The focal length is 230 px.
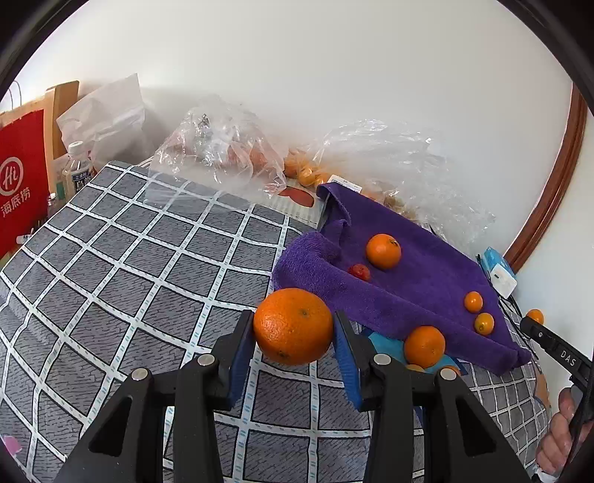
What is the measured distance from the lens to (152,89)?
1.151ft

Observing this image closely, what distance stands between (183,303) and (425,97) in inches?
21.11

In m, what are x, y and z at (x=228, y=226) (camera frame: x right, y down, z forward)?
(-0.065, -0.033, 0.224)

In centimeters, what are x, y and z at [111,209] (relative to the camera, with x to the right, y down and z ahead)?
(-18.9, -5.1, 17.8)

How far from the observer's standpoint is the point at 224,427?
0.316ft

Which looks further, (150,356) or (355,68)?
(355,68)

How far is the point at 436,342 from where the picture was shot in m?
0.16

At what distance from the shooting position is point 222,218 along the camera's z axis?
8.94 inches

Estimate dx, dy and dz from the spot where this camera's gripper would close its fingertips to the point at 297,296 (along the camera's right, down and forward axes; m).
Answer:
(0.002, -0.016, -0.018)

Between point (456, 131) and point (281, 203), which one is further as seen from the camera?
point (456, 131)

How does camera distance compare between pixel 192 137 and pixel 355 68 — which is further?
pixel 355 68

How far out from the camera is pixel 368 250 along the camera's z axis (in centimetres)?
25.2

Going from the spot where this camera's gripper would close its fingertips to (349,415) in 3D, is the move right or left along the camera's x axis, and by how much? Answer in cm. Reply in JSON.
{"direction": "right", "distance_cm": 3.8}

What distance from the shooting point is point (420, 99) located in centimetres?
33.1

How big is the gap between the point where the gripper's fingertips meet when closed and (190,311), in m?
0.07

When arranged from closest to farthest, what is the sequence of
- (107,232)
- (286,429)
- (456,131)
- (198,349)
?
1. (286,429)
2. (198,349)
3. (107,232)
4. (456,131)

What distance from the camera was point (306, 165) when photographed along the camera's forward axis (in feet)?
1.23

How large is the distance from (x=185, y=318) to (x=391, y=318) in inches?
6.42

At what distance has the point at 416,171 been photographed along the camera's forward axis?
39.1 centimetres

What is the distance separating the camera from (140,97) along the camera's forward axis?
0.929 ft

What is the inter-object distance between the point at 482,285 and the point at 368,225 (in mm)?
243

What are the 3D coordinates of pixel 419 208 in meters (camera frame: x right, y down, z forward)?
(0.236, -0.093, 0.376)

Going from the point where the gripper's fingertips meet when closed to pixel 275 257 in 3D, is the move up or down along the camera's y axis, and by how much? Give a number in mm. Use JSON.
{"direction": "up", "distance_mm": 36}

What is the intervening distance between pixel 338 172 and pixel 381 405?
0.38m

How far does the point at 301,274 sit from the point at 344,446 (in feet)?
0.43

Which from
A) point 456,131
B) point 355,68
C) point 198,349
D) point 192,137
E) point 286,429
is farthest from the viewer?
point 456,131

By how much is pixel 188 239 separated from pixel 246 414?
0.505 feet
